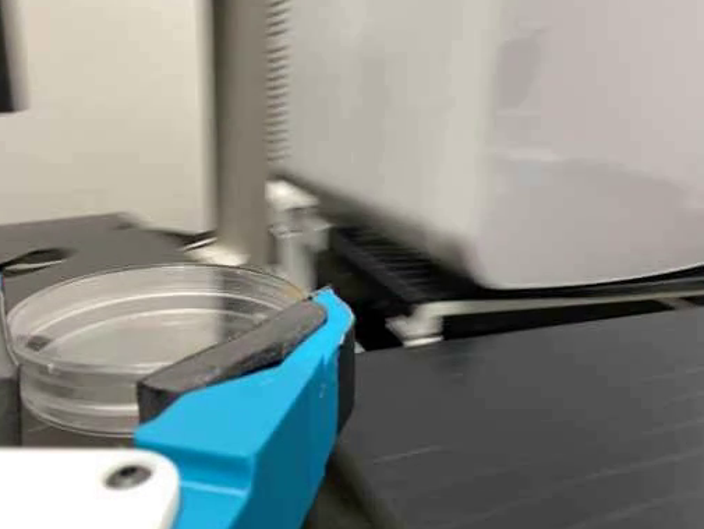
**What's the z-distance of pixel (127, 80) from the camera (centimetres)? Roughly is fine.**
95 centimetres.

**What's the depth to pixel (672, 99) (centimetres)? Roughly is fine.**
37 centimetres.

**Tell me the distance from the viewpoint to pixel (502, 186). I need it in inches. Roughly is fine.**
14 inches.

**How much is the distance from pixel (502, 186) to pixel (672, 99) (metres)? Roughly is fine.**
0.12 metres.

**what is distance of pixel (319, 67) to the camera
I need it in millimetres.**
464 millimetres.

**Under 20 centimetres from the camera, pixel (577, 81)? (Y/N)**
N.

